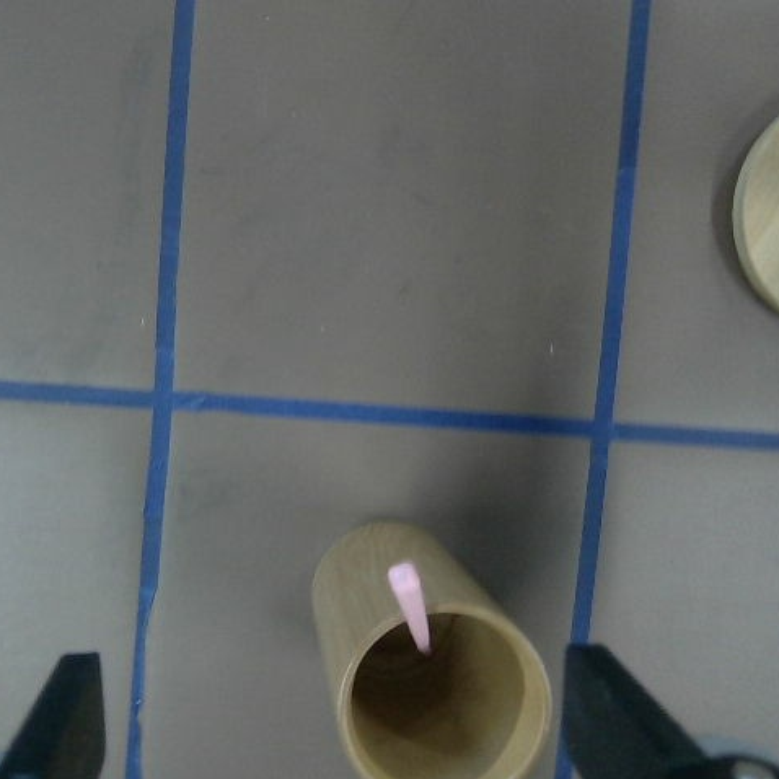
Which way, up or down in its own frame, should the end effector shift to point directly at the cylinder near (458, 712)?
down
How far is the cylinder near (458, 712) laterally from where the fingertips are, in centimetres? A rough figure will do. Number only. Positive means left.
-7
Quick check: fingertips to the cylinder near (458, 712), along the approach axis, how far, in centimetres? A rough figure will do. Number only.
17
